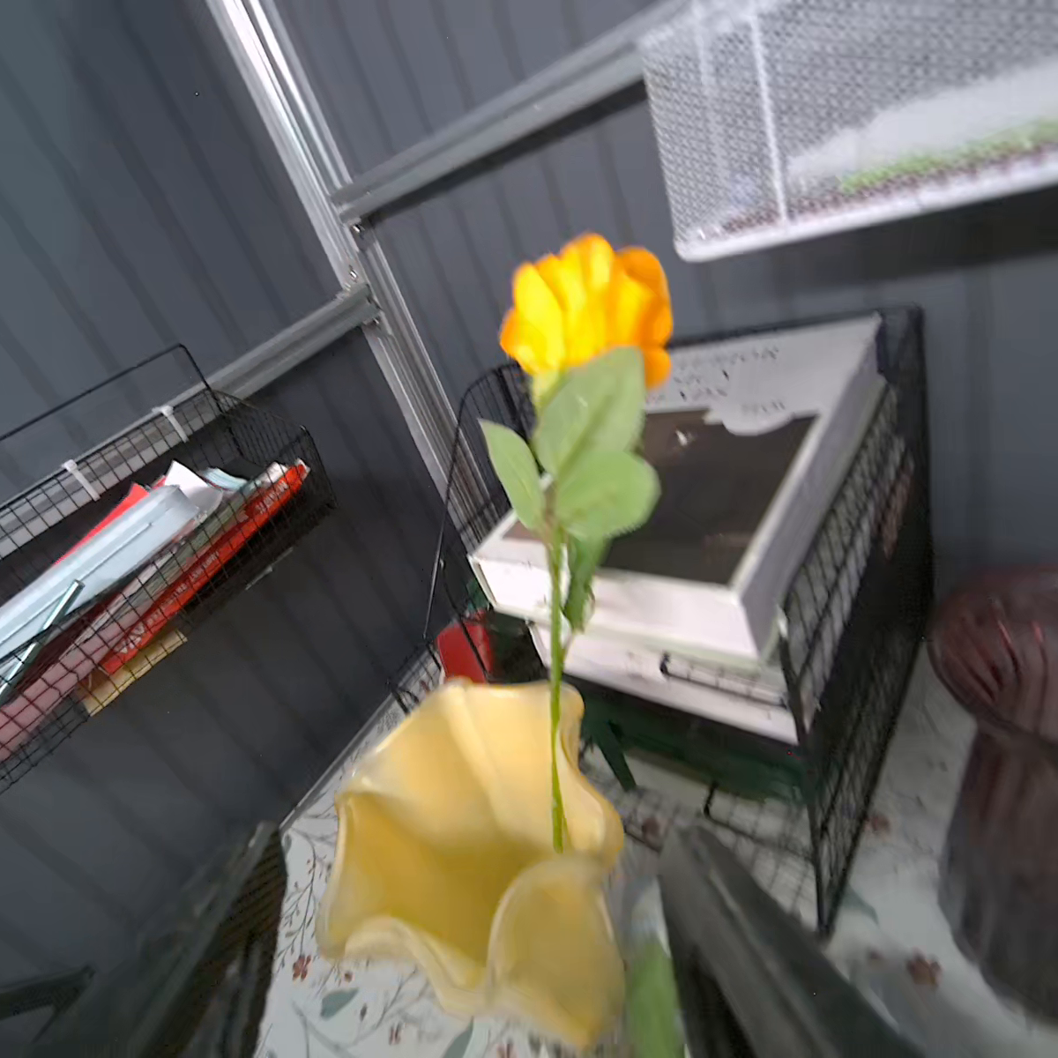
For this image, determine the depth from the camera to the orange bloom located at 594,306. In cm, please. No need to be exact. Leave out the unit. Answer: 24
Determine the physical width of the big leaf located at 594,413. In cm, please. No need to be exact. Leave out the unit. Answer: 5
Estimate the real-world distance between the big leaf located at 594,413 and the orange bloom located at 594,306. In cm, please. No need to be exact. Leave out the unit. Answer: 4
